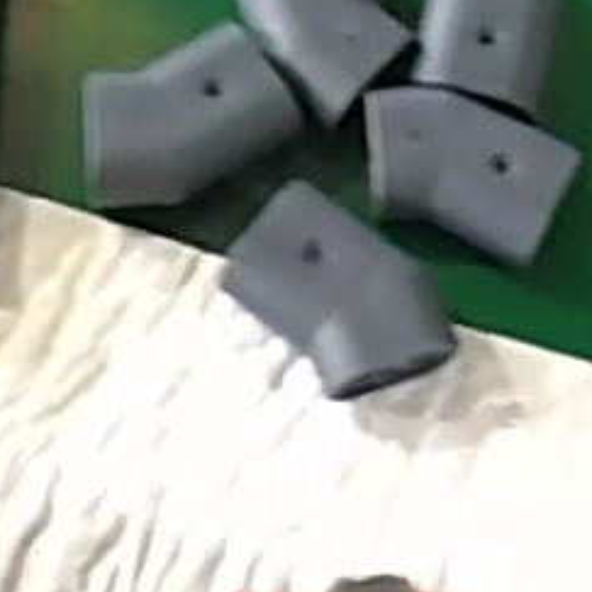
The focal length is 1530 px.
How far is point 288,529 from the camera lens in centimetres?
54.2

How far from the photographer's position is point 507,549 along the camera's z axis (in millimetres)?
545

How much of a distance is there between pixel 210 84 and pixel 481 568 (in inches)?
7.99

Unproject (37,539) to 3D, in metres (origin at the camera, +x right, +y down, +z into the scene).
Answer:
(-0.091, 0.085, 0.535)

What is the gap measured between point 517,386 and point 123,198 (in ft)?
0.529

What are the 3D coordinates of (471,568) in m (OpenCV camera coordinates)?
(0.061, 0.095, 0.541)

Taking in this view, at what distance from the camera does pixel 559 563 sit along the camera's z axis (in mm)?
546

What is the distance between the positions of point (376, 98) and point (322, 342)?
0.334 feet

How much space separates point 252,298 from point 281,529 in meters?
0.083

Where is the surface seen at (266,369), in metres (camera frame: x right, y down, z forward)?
(-0.011, 0.027, 0.565)

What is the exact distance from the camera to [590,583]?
1.784 feet

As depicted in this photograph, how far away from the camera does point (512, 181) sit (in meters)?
0.570

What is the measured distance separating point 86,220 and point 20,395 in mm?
74

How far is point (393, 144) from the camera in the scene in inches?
22.52

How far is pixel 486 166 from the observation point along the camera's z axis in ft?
1.878

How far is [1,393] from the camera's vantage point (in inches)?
21.81

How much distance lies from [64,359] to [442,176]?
0.155 m

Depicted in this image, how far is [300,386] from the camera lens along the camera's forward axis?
563 millimetres
